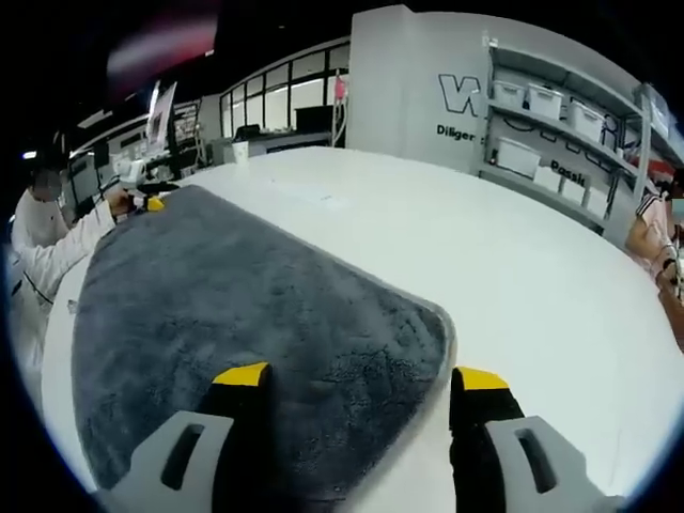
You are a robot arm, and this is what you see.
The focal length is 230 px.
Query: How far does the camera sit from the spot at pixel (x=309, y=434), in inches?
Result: about 3.6 in
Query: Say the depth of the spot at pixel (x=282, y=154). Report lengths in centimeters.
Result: about 86.9 cm
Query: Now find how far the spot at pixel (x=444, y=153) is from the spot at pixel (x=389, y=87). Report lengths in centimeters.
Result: about 104.8 cm
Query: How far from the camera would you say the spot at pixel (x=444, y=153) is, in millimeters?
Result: about 2120 mm
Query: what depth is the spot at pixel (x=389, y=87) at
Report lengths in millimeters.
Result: about 2024 mm
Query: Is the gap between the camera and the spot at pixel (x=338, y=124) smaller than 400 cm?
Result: yes
